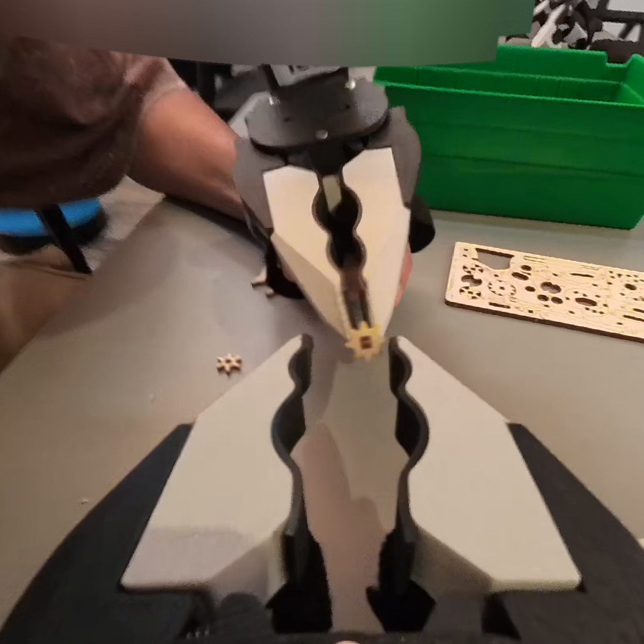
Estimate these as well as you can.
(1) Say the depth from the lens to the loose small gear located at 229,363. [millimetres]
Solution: The loose small gear located at 229,363 has a depth from the camera of 260 mm.
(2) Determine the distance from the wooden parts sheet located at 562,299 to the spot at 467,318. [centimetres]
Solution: The real-world distance between the wooden parts sheet located at 562,299 and the spot at 467,318 is approximately 7.9 cm.
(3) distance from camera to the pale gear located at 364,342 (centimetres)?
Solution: The pale gear located at 364,342 is at a depth of 15.6 cm.
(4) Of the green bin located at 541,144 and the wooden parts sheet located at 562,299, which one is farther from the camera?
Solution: Comparing the green bin located at 541,144 and the wooden parts sheet located at 562,299, the more distant object is the green bin.
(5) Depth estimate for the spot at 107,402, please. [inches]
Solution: The spot at 107,402 sits 9.4 in from the camera.
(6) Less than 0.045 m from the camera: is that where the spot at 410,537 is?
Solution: No.
